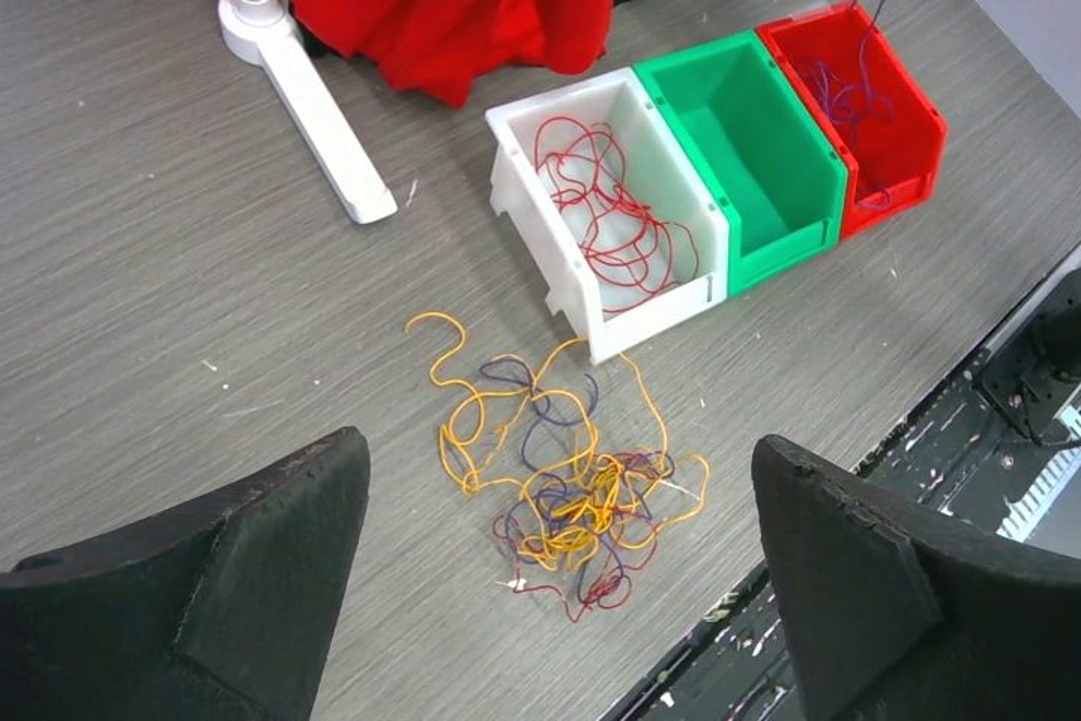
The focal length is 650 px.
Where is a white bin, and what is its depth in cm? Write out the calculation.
Position in the image: (607, 98)
Endpoints: (542, 94), (672, 326)
Apparent size = sqrt((672 - 542)^2 + (326 - 94)^2) = 266 px
Real size ≈ 18.7 cm
Depth = focal length * real size / apparent size = 650 * 18.7 / 266 = 45.7 cm
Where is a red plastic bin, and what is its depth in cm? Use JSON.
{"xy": [889, 146], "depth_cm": 57.8}
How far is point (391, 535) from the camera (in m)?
0.416
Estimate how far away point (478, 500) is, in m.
0.435
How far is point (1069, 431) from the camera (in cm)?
57.0
